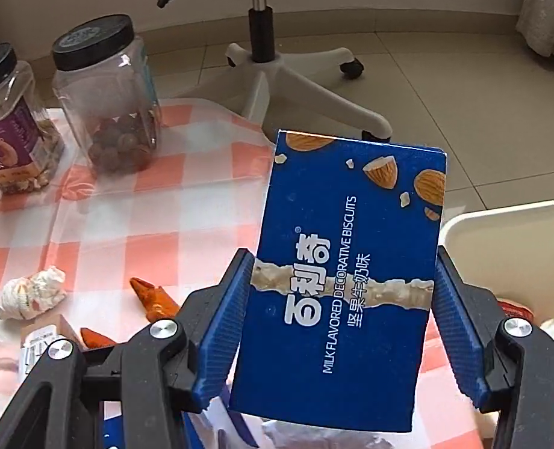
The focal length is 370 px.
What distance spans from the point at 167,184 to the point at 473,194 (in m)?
0.589

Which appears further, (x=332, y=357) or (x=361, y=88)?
(x=361, y=88)

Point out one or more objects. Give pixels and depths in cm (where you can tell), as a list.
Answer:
- crumpled wrapper (31, 294)
- blue biscuit box (342, 279): 10.4 cm

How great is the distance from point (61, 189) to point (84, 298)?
0.505ft

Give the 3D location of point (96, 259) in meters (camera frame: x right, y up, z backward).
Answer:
(-0.179, -0.040, -0.336)

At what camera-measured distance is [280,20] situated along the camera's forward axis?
3.621ft

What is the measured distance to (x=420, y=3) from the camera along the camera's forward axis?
42.01 inches

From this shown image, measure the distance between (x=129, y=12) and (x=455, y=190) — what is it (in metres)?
1.133

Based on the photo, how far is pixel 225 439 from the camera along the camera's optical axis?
0.719 ft

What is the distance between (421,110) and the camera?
0.849 metres

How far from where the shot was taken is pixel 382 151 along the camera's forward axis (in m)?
0.107

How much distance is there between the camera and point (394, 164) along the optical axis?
10.6 cm

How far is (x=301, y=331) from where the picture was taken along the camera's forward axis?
103 mm

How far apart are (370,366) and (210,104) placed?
46.6cm

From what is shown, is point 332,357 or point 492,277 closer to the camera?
point 332,357

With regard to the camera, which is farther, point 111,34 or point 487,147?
point 487,147

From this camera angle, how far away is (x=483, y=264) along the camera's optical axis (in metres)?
0.377

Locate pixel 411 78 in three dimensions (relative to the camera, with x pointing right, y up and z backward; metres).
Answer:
(0.376, 0.411, -0.941)
